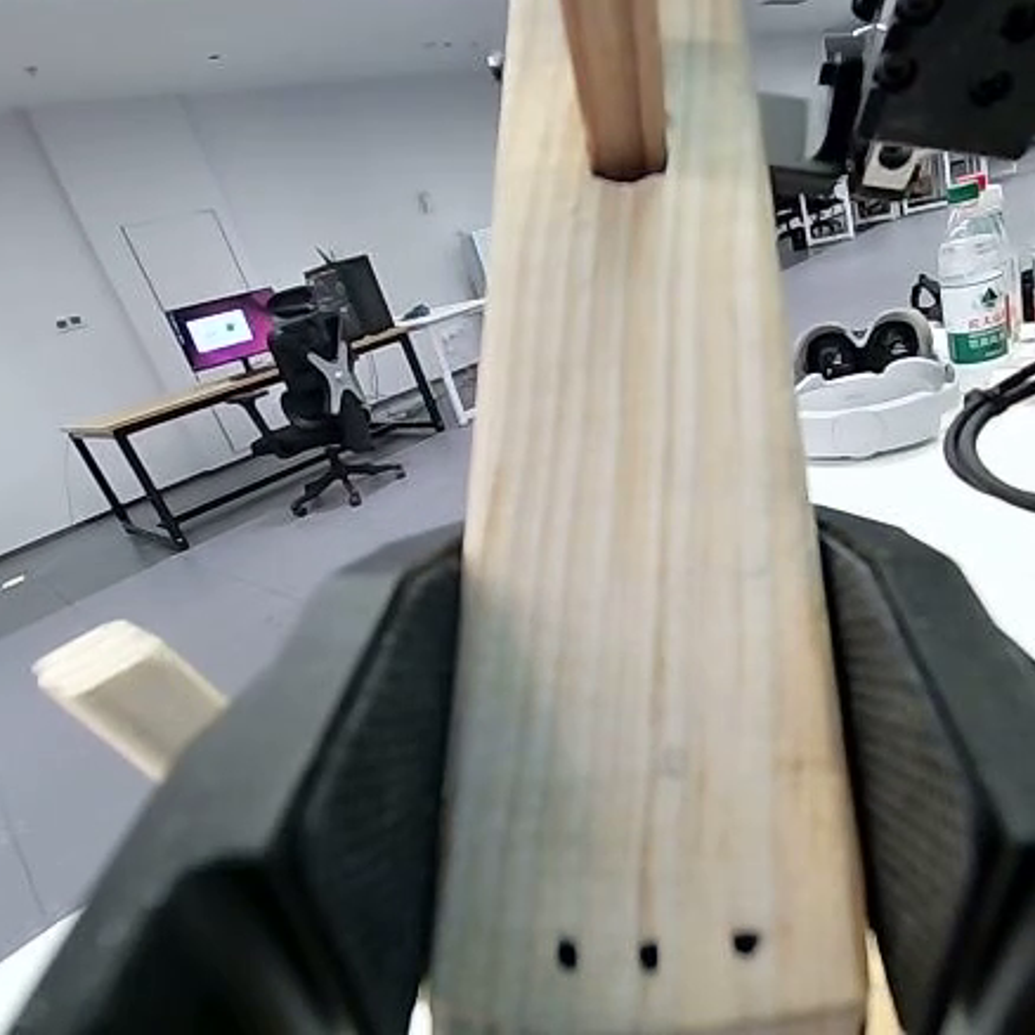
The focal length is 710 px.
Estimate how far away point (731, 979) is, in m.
0.065
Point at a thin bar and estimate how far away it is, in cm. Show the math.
Location: (601, 31)
Edge pixels: (568, 43), (660, 36)
Apparent size = sqrt((660 - 568)^2 + (43 - 36)^2) = 92 px
Real size: about 1.1 cm
Depth = focal length * real size / apparent size = 710 * 1.1 / 92 = 8.5 cm
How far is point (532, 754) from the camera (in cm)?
7.5
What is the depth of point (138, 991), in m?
0.050
